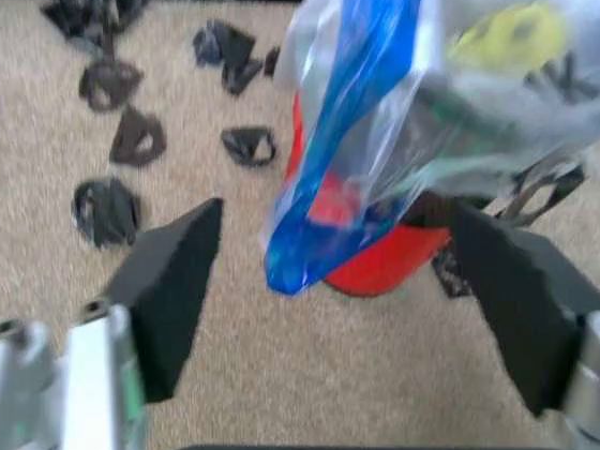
Estimate the distance from the camera to pixel x=38, y=304.

337 millimetres

Please determine how far apart pixel x=248, y=404 and pixel x=436, y=351 are.

222 millimetres

Tell me which of pixel x=422, y=424 and pixel x=48, y=65 sits nearer to the lens.

pixel x=422, y=424

What's nearer the camera in this picture, pixel x=436, y=351 or pixel x=248, y=404?

pixel x=248, y=404

i need the depth for pixel x=400, y=268

333 millimetres

What's the range from the camera to pixel x=325, y=351?

381 millimetres

